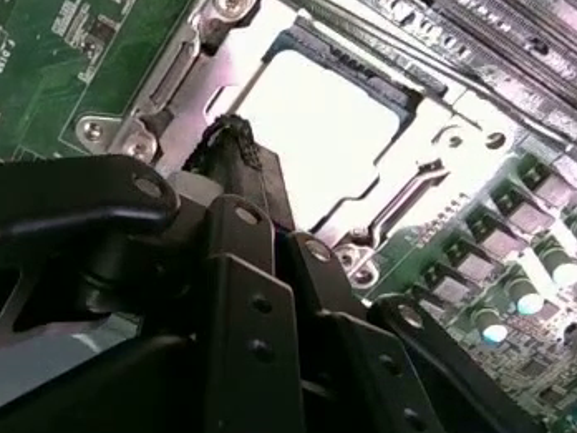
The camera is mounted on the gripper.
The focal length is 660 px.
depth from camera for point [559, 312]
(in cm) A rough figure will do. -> 23 centimeters
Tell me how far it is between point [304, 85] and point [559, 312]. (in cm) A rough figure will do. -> 12 centimeters
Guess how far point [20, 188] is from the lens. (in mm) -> 94 millimeters
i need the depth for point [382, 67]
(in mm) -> 172 millimeters
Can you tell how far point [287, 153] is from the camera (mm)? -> 176 millimeters
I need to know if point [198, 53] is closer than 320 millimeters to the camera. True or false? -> true
